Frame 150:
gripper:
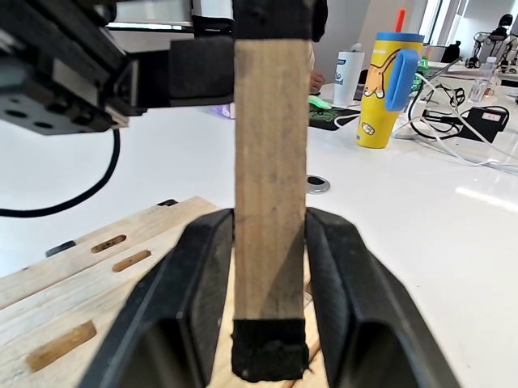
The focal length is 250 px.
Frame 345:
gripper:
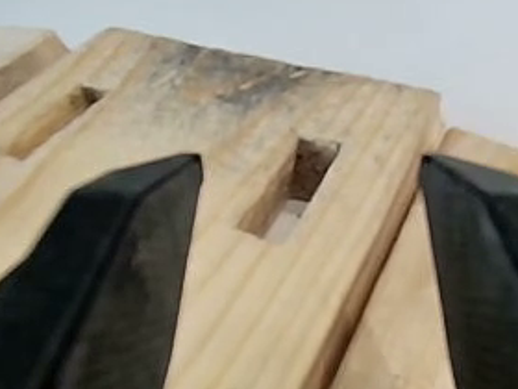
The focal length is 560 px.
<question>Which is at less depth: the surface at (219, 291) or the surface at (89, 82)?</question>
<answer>the surface at (219, 291)</answer>
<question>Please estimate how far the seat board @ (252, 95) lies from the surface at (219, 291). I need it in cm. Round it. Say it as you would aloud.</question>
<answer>seven centimetres</answer>
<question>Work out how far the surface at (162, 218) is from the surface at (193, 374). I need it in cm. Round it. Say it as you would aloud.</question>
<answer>four centimetres</answer>
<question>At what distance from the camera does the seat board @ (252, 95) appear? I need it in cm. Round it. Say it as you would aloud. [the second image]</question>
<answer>seventeen centimetres</answer>
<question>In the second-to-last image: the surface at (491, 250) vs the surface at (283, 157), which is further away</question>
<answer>the surface at (491, 250)</answer>
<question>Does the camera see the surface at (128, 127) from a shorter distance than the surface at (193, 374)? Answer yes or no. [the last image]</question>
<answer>no</answer>
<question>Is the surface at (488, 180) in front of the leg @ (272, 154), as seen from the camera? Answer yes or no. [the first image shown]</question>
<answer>no</answer>
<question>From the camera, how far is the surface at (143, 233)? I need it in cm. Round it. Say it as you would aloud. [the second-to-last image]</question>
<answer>twenty-four centimetres</answer>
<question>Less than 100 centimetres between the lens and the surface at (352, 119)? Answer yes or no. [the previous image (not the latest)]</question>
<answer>yes</answer>
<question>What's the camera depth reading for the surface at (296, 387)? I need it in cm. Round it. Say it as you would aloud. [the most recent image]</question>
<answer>eleven centimetres</answer>
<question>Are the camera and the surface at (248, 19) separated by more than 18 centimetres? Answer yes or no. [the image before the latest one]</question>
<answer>no</answer>
